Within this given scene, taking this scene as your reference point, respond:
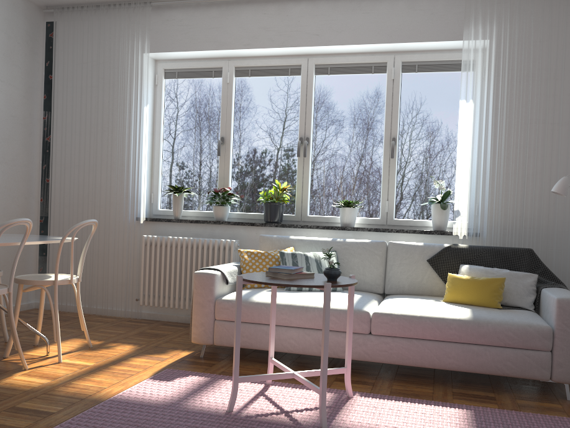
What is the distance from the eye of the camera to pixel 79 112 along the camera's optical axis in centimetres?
526

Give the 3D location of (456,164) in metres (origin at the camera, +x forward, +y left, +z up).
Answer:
(4.31, -1.35, 0.39)

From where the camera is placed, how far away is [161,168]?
5.37 metres

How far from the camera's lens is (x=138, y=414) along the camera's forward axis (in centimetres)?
263

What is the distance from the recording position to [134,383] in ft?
10.3

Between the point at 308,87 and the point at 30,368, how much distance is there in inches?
124

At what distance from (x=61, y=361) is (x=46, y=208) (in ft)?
7.70

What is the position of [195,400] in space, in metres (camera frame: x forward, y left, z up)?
(2.87, 0.47, -0.98)

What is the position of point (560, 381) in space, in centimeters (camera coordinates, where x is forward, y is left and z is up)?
(310, -158, -96)

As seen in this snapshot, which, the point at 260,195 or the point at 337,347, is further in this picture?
the point at 260,195

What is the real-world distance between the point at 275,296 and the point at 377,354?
78 centimetres

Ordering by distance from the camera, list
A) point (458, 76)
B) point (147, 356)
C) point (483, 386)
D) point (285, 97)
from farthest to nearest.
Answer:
point (285, 97) > point (458, 76) > point (147, 356) > point (483, 386)

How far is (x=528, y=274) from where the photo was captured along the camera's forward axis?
368 cm

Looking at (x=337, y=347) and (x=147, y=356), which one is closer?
(x=337, y=347)

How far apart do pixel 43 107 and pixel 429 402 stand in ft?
14.8

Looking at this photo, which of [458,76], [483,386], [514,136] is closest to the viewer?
[483,386]

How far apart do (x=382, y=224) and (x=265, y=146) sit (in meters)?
1.29

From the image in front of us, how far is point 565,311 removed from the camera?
3090 millimetres

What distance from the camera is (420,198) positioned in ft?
15.4

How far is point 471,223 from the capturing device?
13.9 feet

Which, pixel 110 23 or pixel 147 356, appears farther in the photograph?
pixel 110 23

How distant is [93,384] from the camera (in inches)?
122

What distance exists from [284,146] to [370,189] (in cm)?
88
